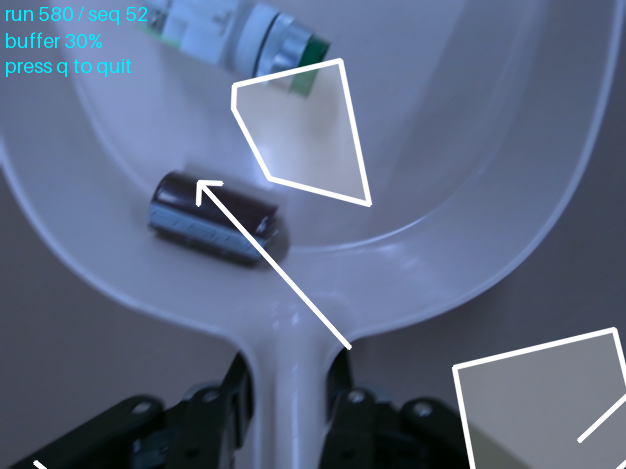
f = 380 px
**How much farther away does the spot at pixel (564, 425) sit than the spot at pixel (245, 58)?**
4 cm

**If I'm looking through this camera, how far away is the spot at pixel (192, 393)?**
12 cm

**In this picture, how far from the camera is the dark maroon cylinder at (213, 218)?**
24 cm

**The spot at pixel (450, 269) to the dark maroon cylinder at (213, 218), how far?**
15 cm

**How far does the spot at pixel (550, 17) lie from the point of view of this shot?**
21 cm

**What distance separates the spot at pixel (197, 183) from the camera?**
24 cm

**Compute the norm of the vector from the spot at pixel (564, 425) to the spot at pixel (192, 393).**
26 cm

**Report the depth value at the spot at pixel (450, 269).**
23 cm

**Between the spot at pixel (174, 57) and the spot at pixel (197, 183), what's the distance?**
7 cm

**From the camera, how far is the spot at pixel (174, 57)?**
20 cm

